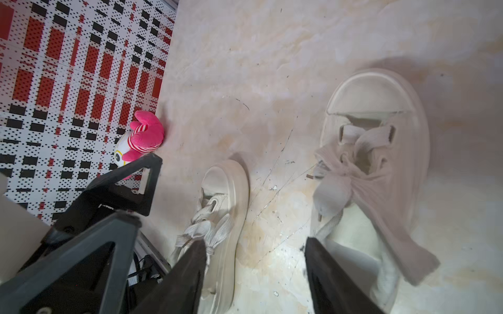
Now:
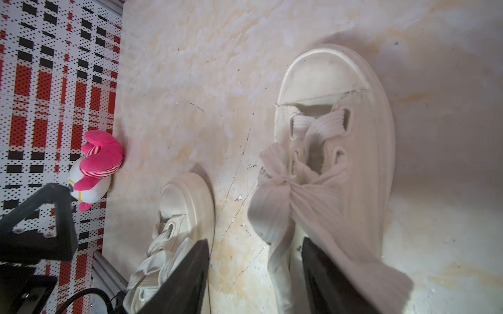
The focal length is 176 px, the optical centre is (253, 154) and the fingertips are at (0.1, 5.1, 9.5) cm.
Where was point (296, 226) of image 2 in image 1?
[346, 209]
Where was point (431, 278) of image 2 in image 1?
[446, 278]
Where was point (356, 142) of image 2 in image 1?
[398, 153]
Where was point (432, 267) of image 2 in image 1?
[448, 269]
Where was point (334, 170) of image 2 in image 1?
[380, 172]
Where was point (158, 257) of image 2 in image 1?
[202, 225]
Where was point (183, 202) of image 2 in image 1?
[226, 184]
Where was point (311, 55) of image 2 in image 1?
[365, 76]
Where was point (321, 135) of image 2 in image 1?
[369, 144]
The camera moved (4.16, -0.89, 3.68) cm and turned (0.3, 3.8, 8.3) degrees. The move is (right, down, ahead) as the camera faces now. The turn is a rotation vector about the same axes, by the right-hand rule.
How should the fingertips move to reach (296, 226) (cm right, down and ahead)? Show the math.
Match in image 1: (346, 209)
Lens distortion: small
Corrected for the turn = (346, 209) rotated by (-0.3, -3.8, -8.3) degrees = (338, 195)
Parallax in x = 338 - 296 = 42 px
Pixels from centre = 338 - 253 = 85 px
Depth = (focal length * move right - pixels from centre * move ahead) / parallax = (176 * 4.16 - 85 * 3.68) / 42 = (732.16 - 312.8) / 42 = 419.36 / 42 = 10.0 cm
Right of the camera ~ 2.5 cm
Down from the camera ~ 3.8 cm
Offset = (right, down, depth) - fingertips = (2.5, 3.8, 10.0) - (0.1, 5.1, 9.5) = (2.4, -1.3, 0.5) cm
Between the fingers? maybe
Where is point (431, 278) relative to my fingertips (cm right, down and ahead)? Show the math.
Match in image 1: (446, 278)
Lens distortion: small
Corrected for the turn = (446, 278) rotated by (-0.3, -3.8, -8.3) degrees = (437, 244)
Parallax in y = 244 - 278 = -34 px
Pixels from centre = 244 - 154 = 90 px
Depth = (focal length * move down - pixels from centre * move ahead) / parallax = (176 * (-0.89) - 90 * 3.68) / (-34) = (-156.64 - 331.2) / (-34) = -487.84 / (-34) = 14.3 cm
Right of the camera ~ 14.5 cm
Down from the camera ~ 9.5 cm
Offset = (right, down, depth) - fingertips = (14.5, 9.5, 14.3) - (0.1, 5.1, 9.5) = (14.4, 4.4, 4.8) cm
Between the fingers? no
